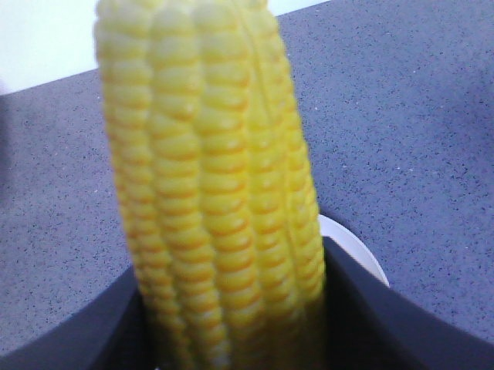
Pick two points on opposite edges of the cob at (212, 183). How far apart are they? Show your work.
Real span ≈ 4.5 cm
Endpoints: (118, 198), (310, 168)
Span in the image = √((310 − 118)² + (198 − 168)²) = 194 px
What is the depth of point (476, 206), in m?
0.39
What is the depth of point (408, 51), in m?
0.47
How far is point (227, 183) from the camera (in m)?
0.08
